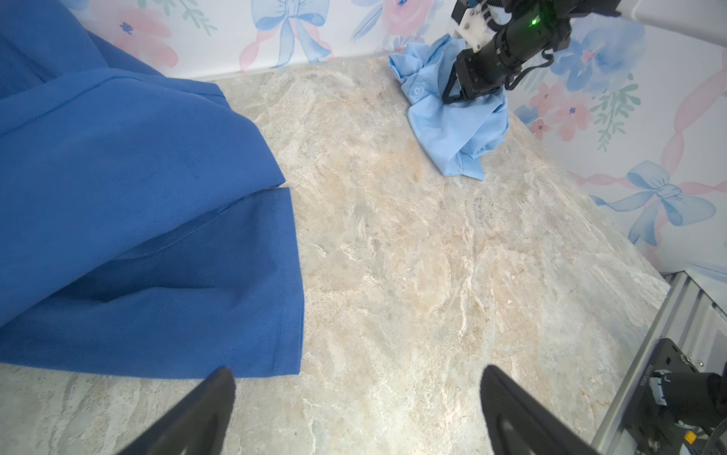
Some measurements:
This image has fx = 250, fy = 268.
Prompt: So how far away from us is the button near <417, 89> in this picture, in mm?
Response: 504 mm

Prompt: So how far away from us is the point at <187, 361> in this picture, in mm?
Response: 245 mm

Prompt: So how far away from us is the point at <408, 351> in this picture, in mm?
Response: 318 mm

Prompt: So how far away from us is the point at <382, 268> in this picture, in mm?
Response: 356 mm

